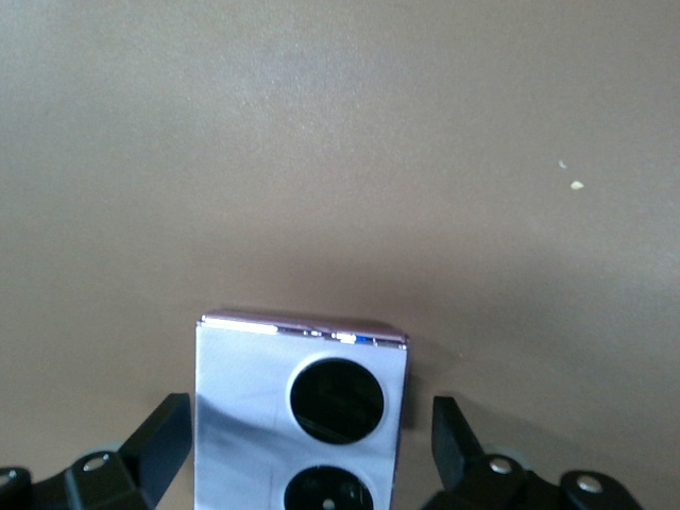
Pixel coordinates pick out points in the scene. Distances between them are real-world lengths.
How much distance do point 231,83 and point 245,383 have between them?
4.14 inches

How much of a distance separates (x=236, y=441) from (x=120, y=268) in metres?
0.080

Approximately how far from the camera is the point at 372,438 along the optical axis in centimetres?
14.0

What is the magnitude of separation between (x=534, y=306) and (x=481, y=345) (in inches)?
0.92

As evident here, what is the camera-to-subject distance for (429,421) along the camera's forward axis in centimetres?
15.6

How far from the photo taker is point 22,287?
165 mm

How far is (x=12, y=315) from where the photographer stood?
0.168 meters

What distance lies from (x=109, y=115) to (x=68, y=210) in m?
0.041

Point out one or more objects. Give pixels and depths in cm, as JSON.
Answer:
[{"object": "lavender phone", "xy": [301, 414], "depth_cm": 14.1}]

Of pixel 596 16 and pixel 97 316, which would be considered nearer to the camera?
pixel 596 16

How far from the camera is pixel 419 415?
156 mm

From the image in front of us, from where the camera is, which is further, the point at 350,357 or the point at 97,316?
the point at 97,316

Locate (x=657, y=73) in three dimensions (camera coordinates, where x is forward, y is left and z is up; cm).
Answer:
(13.0, -10.1, 5.9)

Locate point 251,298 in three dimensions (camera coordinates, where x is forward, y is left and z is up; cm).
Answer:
(15.6, 3.5, -1.6)

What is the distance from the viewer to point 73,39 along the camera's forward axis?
14.8 cm

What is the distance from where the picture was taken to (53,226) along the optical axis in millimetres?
160

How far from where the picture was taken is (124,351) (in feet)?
0.540
